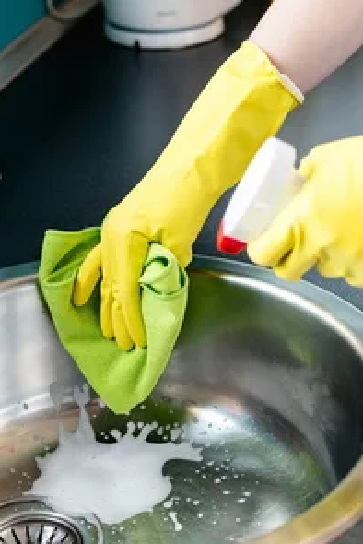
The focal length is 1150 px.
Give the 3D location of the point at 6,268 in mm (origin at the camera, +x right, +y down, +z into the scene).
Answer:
(-173, -4, 1131)

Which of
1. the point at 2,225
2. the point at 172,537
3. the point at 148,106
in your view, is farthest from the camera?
the point at 148,106

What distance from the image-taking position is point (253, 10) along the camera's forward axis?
194 centimetres

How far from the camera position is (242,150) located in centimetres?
110

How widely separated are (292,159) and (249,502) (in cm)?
34

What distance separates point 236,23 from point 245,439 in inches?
37.8

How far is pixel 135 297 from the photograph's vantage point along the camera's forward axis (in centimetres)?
103

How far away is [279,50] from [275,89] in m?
0.05

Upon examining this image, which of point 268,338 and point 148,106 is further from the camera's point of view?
point 148,106

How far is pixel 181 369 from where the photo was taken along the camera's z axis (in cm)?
116

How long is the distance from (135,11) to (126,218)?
811 millimetres

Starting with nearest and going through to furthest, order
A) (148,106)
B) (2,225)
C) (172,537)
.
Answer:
(172,537) → (2,225) → (148,106)

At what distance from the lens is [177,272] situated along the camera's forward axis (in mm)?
1011

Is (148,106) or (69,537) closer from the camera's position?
(69,537)

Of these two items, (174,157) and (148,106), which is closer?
(174,157)

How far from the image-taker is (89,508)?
105 centimetres

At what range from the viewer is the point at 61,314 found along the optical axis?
107 centimetres

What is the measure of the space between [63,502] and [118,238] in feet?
0.82

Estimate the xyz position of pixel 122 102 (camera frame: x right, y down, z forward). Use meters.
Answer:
(-0.08, -0.23, 1.57)

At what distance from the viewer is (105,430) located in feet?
3.74

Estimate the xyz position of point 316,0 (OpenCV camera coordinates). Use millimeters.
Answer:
(132, -267, 1137)

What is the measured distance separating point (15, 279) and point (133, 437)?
194 mm

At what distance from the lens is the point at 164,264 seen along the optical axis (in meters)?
1.02
